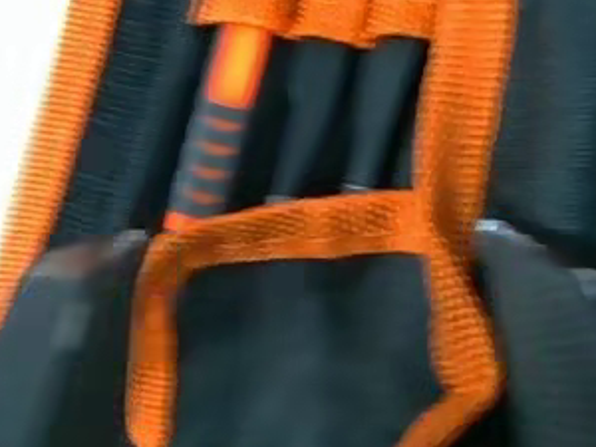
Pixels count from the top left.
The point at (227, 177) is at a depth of 12.6 cm.
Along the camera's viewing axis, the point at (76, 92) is 13.7 cm out.
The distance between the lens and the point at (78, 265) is 7.8 cm.
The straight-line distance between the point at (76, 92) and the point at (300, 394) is 6.9 cm.
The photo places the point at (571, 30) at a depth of 9.7 cm.
